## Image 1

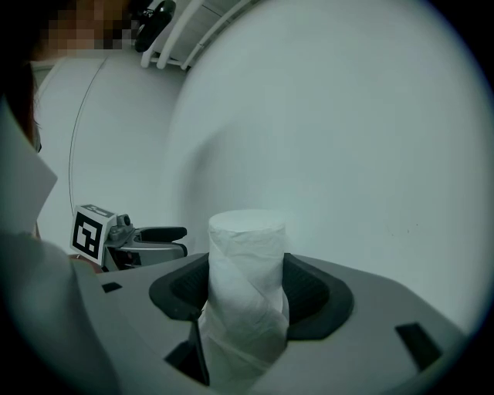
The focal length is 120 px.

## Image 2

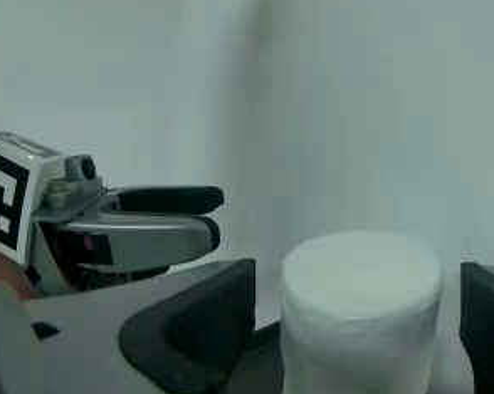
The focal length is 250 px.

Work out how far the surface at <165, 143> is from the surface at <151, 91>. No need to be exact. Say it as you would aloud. Twenty centimetres
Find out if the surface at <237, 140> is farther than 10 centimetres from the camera Yep
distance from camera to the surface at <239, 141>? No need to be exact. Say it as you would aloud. Thirty-two centimetres
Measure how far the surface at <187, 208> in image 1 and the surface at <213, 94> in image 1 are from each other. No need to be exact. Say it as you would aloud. Thirty-six centimetres
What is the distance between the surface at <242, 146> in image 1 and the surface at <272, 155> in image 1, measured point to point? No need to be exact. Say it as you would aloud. Six centimetres
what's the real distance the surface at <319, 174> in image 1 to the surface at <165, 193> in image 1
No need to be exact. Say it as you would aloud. Seventy-one centimetres
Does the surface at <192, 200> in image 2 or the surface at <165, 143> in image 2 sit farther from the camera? The surface at <165, 143> in image 2
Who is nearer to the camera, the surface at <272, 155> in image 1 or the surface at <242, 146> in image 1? The surface at <272, 155> in image 1
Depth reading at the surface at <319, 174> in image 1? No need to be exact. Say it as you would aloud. Eleven centimetres
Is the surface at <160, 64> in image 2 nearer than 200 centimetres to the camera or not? Yep
